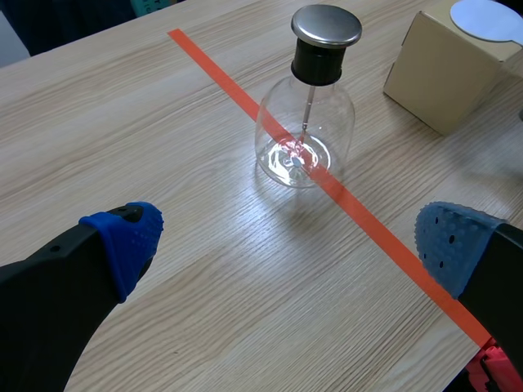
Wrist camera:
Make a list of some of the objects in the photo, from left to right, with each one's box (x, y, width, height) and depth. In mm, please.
- red plastic object: [168, 29, 322, 318]; 296 mm
- clear glass bottle: [255, 5, 107, 183]; 269 mm
- beige cardboard box: [384, 0, 139, 135]; 331 mm
- white round disc: [450, 0, 73, 42]; 308 mm
- red plastic object: [466, 341, 57, 51]; 242 mm

